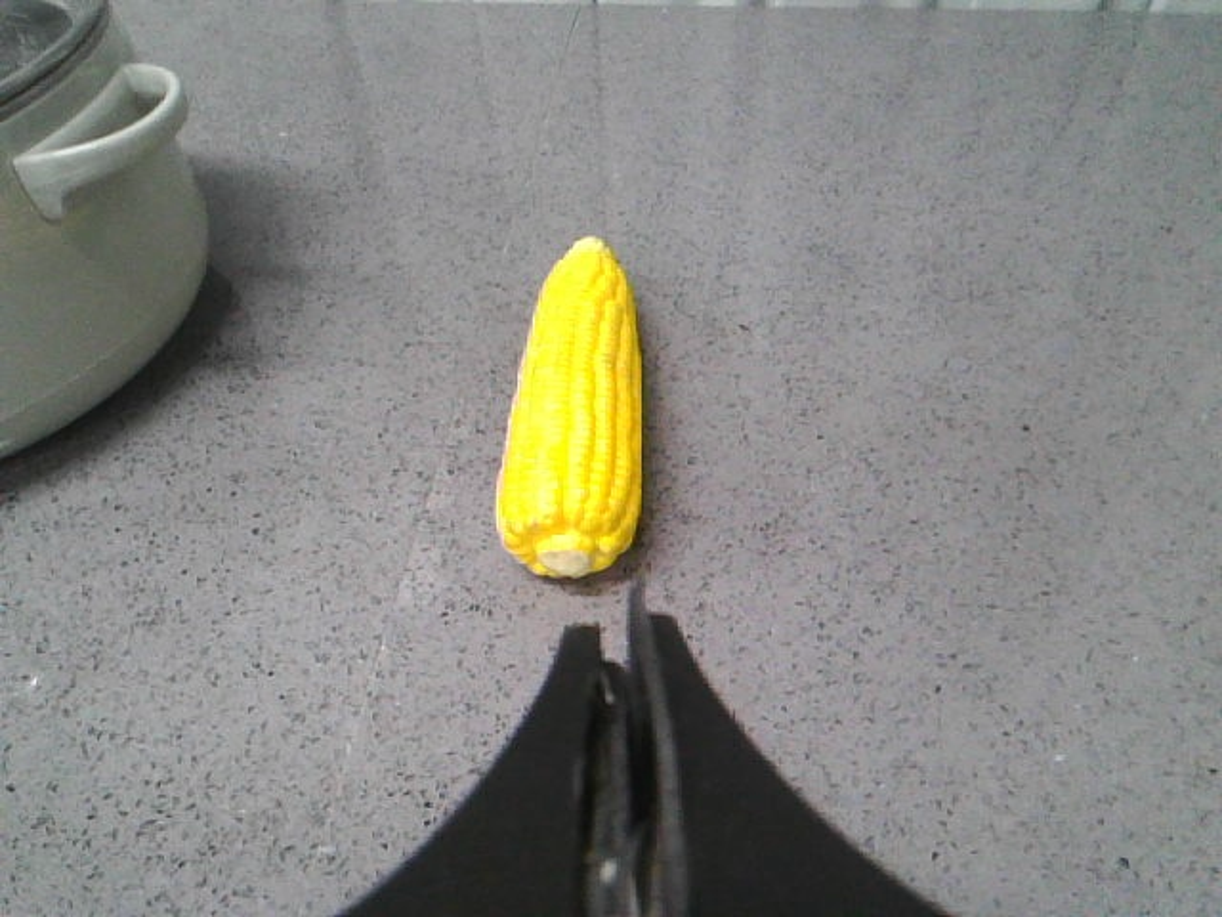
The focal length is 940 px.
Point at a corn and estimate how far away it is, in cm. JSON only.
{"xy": [569, 469], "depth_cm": 32.0}
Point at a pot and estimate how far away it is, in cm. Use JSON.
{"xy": [104, 218], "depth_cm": 35.6}
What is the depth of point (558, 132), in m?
0.566
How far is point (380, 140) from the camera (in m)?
0.564
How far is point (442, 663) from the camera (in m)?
0.320
